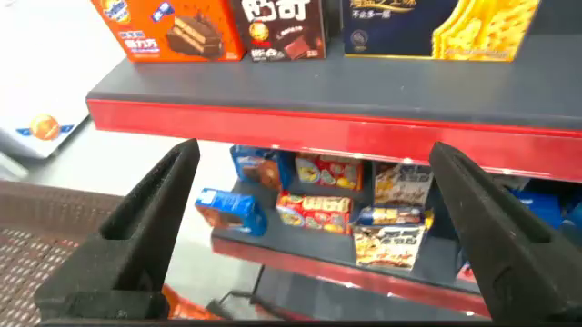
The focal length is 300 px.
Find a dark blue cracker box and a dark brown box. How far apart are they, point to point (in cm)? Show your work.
Dark blue cracker box: at (231, 210), depth ≈ 58.6 cm
Dark brown box: at (282, 27), depth ≈ 30.6 cm
Difference across the image ≈ 25.3 cm
Depth difference = 58.6 − 30.6 = 28.0 cm
Total distance = √(difference across the image² + depth difference²) = √(25.3² + 28.0²) = 37.7 cm
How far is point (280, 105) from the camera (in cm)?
29.7
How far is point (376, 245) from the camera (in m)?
0.510
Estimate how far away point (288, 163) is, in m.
0.667
